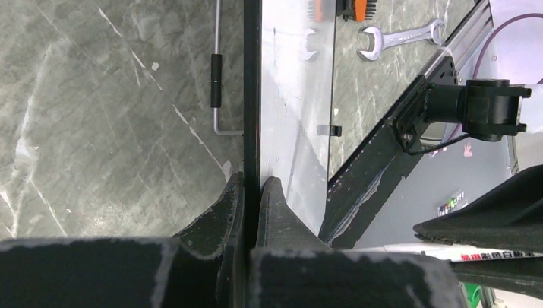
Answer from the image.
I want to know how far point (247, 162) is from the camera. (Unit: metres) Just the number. 0.122
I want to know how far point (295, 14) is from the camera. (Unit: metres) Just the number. 0.160
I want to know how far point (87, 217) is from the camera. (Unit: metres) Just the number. 0.278
